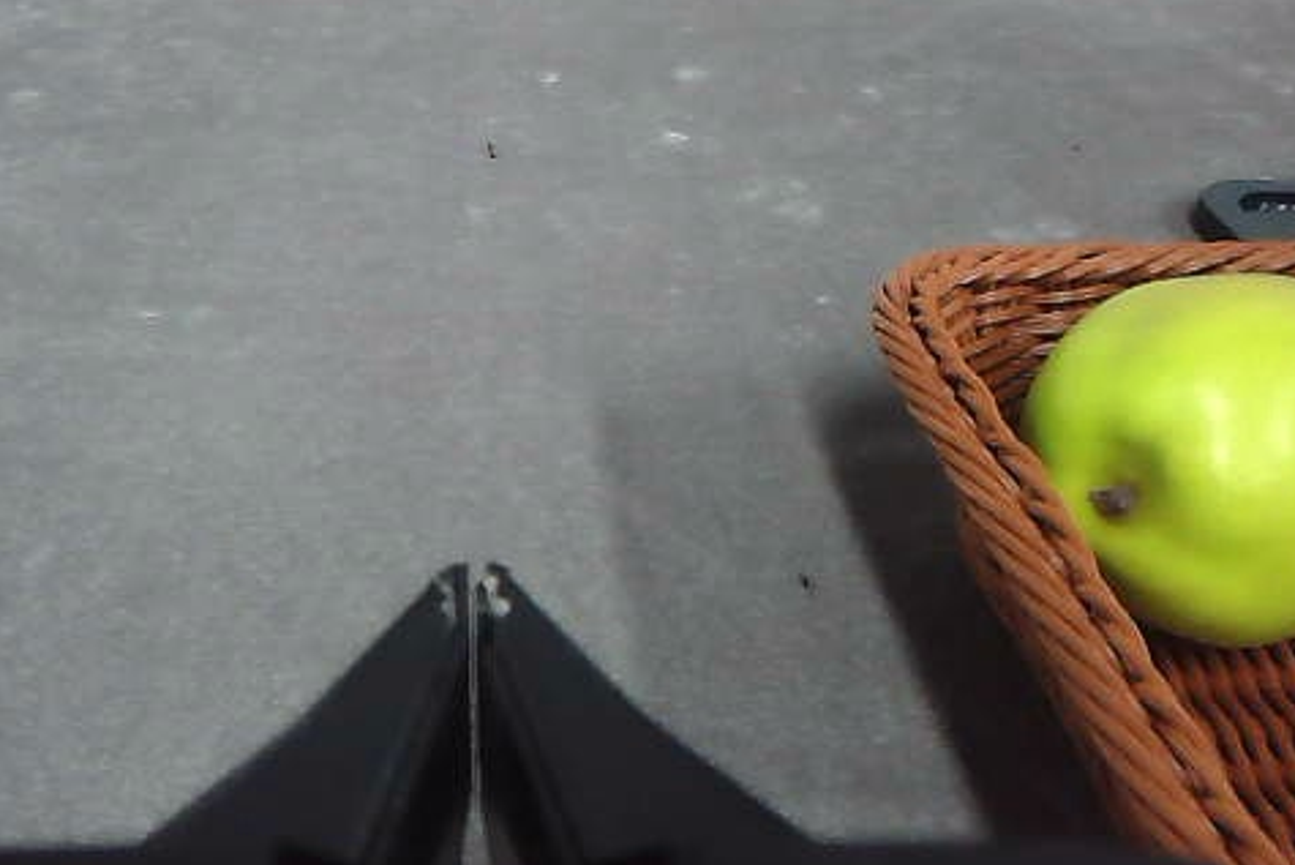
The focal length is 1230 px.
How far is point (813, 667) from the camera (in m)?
0.278
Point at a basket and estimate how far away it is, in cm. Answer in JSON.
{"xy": [1195, 776], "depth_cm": 17.5}
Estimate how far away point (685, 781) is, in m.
0.086
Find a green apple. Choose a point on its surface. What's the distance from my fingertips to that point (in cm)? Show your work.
Where the fingertips would meet: at (472, 606), depth ≈ 13.3 cm
Green apple: at (1176, 407), depth ≈ 23.1 cm
Forward = object depth - fingertip depth = 23.1 - 13.3 = 9.8 cm
Right of the fingertips ≈ 13.1 cm
Down from the fingertips ≈ -1.7 cm
Distance = √(forward² + right² + down²) = √(9.8² + 13.1² + (-1.7)²) = 16.4 cm
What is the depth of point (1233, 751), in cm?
24.0
